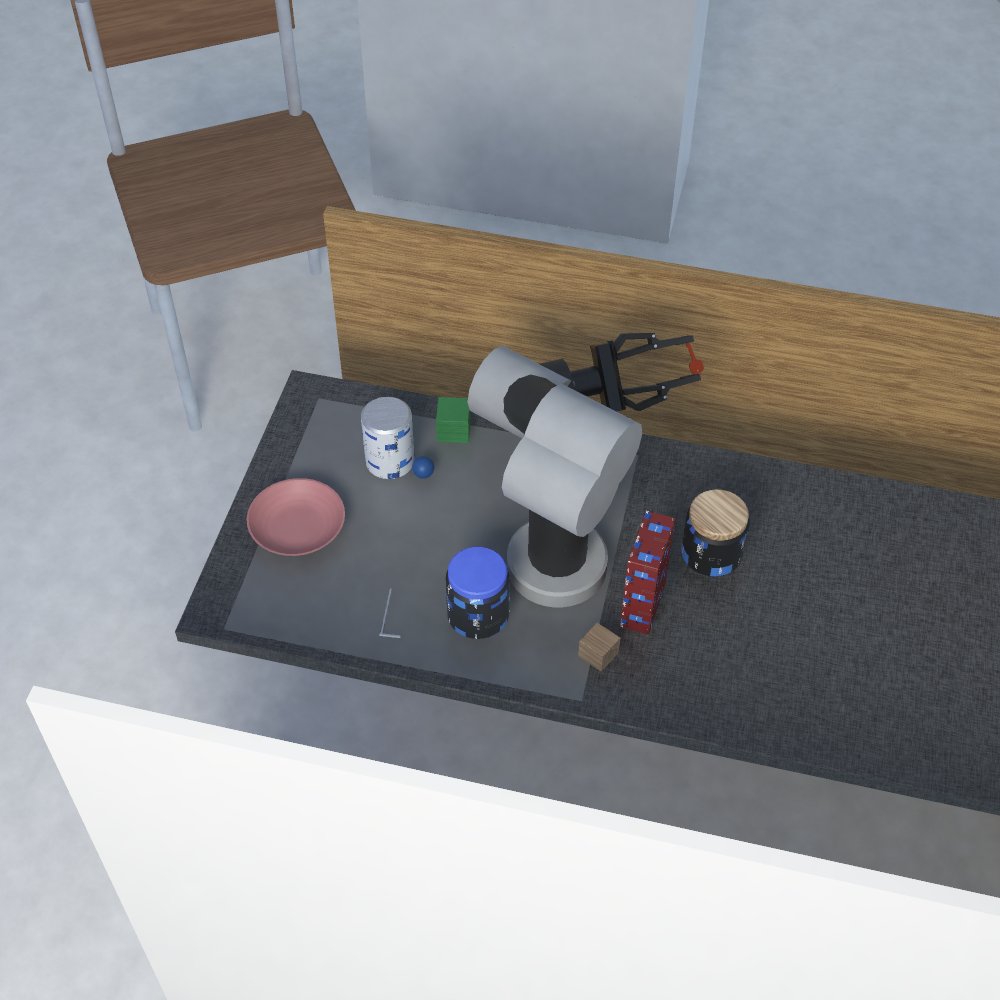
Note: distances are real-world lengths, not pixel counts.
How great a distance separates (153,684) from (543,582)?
108.0 centimetres

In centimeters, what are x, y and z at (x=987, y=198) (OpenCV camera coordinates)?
(120.9, -74.8, 375.3)

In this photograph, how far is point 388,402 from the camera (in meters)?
2.217

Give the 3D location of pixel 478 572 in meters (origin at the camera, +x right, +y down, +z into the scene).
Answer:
(-0.029, 0.097, 2.029)

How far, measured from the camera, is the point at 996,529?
2.215 meters

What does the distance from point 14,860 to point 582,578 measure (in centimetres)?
122.7

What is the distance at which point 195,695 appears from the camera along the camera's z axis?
2.865 m

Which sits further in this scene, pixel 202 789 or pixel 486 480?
pixel 486 480

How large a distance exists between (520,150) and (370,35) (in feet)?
1.414

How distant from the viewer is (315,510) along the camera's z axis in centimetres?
222.7

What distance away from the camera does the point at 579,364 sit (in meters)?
2.583

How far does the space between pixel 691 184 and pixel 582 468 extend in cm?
200.8

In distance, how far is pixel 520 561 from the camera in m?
2.132

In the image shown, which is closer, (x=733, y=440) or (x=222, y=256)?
(x=733, y=440)

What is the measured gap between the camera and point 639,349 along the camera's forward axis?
87.53 inches

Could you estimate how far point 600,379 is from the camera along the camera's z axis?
2.210 m

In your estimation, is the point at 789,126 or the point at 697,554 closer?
the point at 697,554
